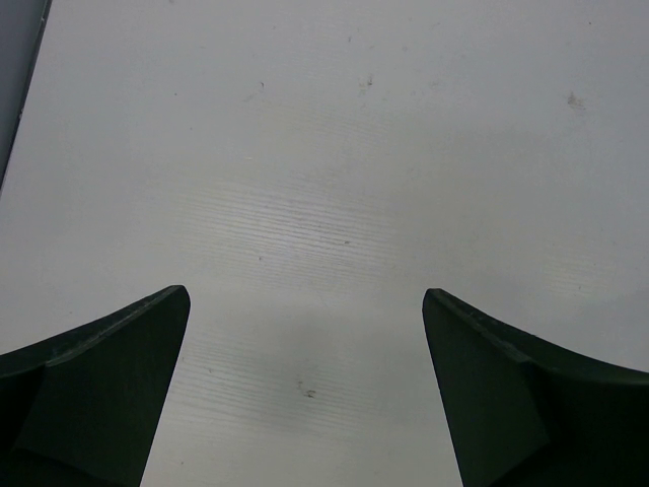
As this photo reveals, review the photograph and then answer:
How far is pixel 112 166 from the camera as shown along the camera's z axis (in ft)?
1.10

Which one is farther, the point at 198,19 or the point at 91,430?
the point at 198,19

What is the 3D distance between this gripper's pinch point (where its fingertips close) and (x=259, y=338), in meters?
0.19

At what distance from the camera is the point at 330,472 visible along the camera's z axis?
322 mm

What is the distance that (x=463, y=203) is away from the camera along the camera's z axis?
13.74 inches

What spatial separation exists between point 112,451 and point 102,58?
356 millimetres

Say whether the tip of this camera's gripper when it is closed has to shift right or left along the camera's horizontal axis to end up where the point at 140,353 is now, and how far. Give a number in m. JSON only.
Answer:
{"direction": "left", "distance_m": 0.045}

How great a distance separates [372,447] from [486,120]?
0.30m

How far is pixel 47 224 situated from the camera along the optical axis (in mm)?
327

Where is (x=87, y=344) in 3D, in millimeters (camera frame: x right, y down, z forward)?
(-52, 21, 88)

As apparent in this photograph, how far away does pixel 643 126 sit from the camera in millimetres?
366

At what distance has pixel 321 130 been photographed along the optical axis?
347 mm

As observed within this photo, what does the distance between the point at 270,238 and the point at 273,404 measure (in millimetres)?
137

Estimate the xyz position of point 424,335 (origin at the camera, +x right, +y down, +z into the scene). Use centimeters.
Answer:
(8.9, 7.2, 33.7)

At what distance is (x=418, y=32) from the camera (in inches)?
14.20

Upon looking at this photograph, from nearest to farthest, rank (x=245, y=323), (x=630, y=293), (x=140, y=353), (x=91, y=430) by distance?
(x=91, y=430), (x=140, y=353), (x=245, y=323), (x=630, y=293)

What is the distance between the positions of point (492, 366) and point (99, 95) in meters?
0.37

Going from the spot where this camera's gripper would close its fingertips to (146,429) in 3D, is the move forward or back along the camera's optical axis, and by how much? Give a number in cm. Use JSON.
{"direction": "back", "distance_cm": 3.5}

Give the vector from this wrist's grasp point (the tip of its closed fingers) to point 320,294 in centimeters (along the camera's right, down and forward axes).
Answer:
(0.7, 2.0, 18.5)

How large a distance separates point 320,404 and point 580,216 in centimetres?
28.4

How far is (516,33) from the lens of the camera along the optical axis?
1.202 ft

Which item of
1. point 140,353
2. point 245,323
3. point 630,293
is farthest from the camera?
point 630,293

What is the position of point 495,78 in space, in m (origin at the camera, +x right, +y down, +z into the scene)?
(0.162, -0.158, 0.361)

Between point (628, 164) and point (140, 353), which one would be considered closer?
point (140, 353)

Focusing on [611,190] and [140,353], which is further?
[611,190]

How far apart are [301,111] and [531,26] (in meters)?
0.23

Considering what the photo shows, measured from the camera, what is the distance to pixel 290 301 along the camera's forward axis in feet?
1.09
